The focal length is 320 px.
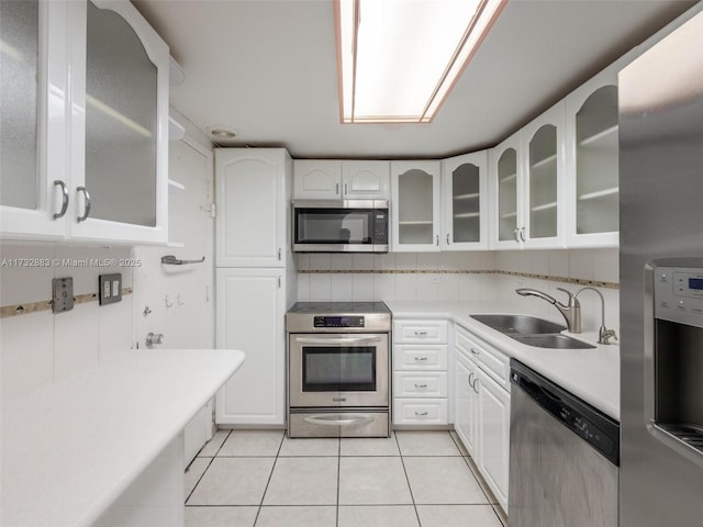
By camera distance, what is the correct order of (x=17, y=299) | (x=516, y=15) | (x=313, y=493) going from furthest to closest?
1. (x=313, y=493)
2. (x=516, y=15)
3. (x=17, y=299)

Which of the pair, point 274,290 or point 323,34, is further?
point 274,290

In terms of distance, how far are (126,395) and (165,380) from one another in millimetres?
119

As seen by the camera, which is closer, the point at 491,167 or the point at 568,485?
the point at 568,485

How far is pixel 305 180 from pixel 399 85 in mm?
1306

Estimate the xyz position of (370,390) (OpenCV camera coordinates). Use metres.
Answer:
(0.14, 0.92, 2.36)

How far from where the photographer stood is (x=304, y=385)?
7.74 feet

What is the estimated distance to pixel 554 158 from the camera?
1675 millimetres

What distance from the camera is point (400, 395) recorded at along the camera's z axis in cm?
238

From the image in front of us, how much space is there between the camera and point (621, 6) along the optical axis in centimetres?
108

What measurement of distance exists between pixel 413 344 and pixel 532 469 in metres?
1.15

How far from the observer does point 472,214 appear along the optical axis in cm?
255

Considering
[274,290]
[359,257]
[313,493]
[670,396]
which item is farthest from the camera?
[359,257]

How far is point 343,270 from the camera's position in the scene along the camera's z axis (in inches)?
116

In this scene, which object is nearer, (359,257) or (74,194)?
(74,194)

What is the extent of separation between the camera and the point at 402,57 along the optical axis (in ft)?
4.19

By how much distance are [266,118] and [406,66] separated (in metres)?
0.98

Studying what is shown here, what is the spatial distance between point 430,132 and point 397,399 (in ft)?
6.20

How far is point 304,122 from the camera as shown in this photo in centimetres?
201

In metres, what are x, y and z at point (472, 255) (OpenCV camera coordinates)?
(1.12, -0.08, 2.98)

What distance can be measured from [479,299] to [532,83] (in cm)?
188

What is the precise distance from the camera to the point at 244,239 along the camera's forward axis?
2.39 meters

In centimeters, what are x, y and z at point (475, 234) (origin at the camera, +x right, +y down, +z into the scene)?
(97, -23, 254)
